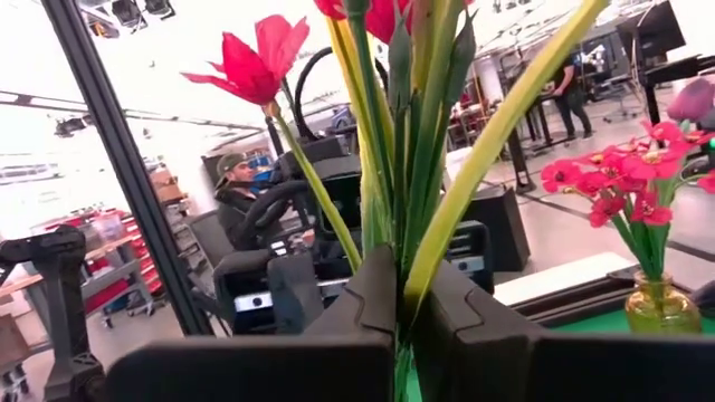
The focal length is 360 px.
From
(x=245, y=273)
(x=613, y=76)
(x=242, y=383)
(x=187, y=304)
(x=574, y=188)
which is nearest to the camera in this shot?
(x=242, y=383)

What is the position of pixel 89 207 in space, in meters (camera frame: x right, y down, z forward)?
(-3.143, 0.112, 4.253)

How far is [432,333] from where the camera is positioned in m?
0.070

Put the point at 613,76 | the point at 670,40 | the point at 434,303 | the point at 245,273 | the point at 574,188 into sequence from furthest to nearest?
the point at 613,76 > the point at 670,40 > the point at 574,188 > the point at 245,273 > the point at 434,303

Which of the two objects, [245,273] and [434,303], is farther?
[245,273]

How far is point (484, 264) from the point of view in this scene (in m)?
0.267

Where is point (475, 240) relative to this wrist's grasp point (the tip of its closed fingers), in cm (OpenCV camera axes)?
(7.6, 1.2, 15.1)

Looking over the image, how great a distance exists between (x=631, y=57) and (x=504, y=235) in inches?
90.06

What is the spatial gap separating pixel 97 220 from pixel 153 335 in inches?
63.01

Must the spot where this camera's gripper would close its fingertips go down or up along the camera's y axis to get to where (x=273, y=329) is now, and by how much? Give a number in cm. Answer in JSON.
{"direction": "down", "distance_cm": 7.3}

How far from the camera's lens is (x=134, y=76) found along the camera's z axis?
4.224 metres

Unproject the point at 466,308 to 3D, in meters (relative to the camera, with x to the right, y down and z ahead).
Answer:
(0.020, 0.020, 0.065)

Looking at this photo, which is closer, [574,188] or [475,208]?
[574,188]

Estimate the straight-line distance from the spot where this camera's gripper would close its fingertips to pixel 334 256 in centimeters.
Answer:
15.6

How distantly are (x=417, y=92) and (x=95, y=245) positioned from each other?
5.137m

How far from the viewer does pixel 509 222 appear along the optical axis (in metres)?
2.440

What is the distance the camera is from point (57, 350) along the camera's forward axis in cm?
64.7

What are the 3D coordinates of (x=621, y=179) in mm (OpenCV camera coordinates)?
(236, -16, 319)

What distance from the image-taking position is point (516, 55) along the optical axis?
4916 mm

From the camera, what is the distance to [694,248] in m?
2.121

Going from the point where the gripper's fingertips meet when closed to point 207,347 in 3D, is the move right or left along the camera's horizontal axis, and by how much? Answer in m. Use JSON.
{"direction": "left", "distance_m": 0.024}

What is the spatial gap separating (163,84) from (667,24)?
505.8 cm

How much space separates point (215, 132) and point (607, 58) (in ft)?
17.163

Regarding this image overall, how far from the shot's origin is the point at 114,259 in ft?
14.072

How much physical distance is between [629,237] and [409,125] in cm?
38.5

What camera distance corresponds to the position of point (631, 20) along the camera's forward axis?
321.0cm

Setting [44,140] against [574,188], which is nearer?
[574,188]
